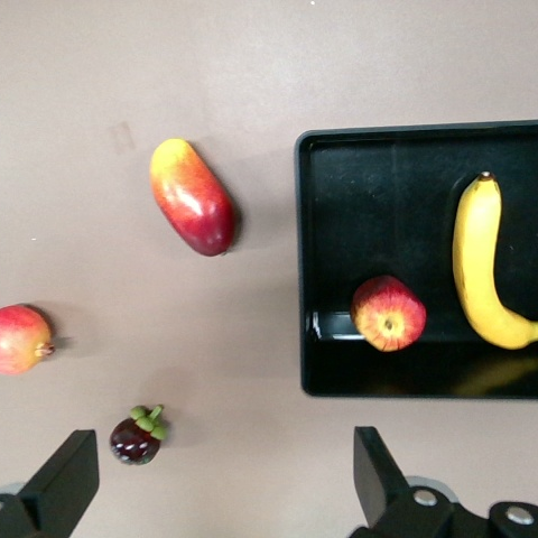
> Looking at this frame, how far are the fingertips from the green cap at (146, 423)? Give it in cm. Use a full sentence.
Measured from the fingertips, the green cap at (146, 423) is 41 cm away.
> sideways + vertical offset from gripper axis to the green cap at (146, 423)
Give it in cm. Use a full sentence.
The sideways and vertical offset from the gripper's axis to the green cap at (146, 423) is 12 cm to the left and 15 cm down.
